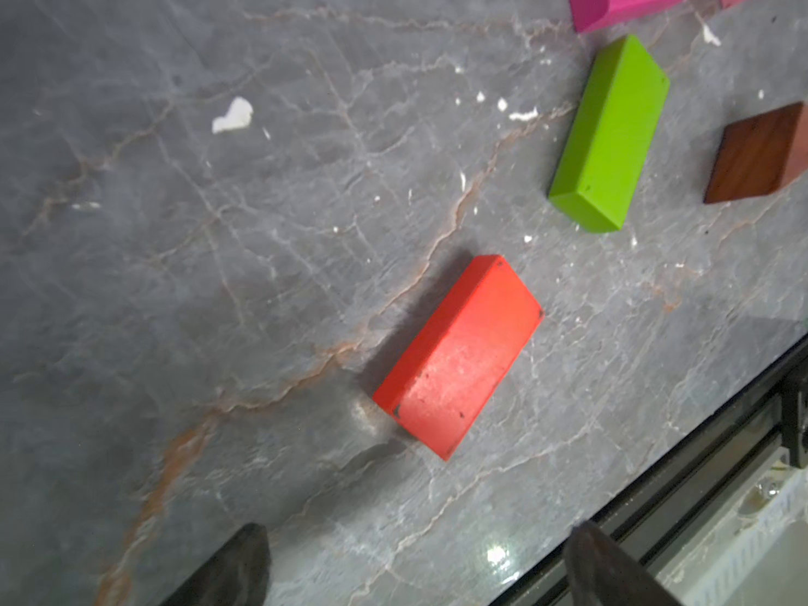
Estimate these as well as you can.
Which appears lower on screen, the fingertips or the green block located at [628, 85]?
the fingertips
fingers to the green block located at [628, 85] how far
16.3 cm
